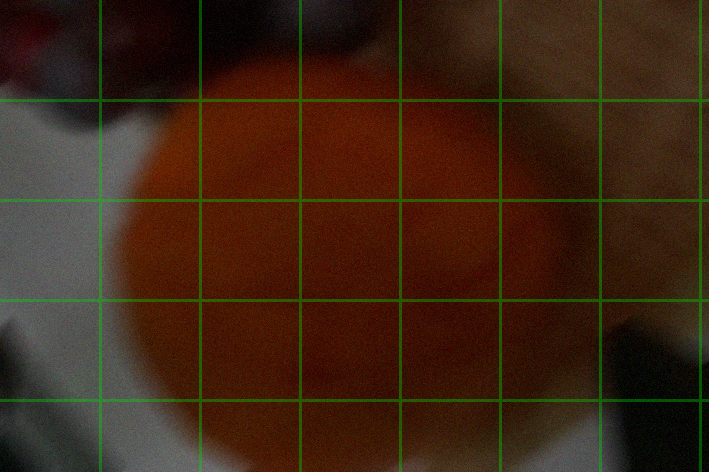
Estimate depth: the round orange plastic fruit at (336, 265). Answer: About 5.2 inches.
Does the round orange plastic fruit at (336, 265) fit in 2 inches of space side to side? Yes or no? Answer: no
